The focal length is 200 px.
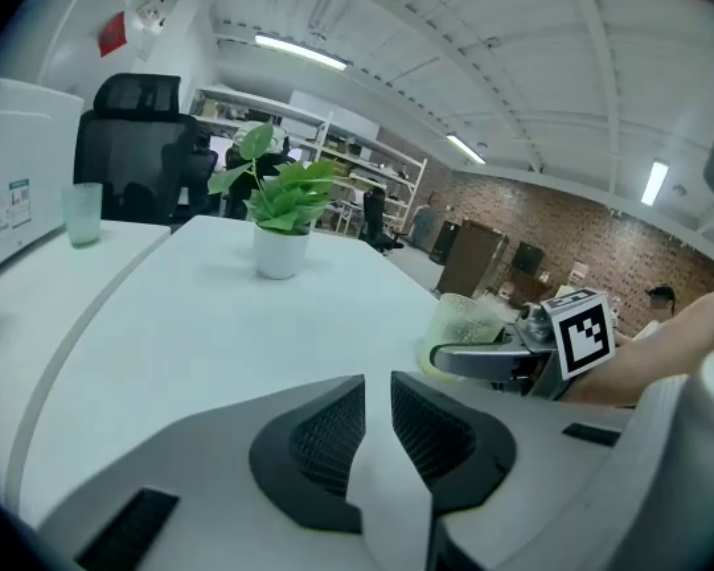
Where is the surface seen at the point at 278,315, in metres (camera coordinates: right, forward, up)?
(-0.107, 0.265, -0.041)

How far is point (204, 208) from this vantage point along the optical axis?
5.597 ft

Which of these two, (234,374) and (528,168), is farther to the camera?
(528,168)

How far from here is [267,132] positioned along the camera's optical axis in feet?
0.732

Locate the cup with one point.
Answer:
(467,324)

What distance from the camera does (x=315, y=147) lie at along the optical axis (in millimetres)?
2520

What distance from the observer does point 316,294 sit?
0.342 metres

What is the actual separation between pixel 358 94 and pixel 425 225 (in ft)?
11.521

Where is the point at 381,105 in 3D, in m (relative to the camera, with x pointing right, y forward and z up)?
(0.376, 2.872, 3.346)

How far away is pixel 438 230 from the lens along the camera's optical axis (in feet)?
15.932

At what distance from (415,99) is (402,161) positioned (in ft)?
3.846

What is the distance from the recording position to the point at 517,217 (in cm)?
319.0

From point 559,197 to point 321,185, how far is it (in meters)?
4.611

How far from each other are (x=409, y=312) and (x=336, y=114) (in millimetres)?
5691

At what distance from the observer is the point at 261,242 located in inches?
11.63

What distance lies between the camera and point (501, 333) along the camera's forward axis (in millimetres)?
199

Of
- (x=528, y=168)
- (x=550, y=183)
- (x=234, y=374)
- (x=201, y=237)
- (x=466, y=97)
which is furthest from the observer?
(x=528, y=168)

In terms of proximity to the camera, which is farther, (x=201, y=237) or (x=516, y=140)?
(x=516, y=140)
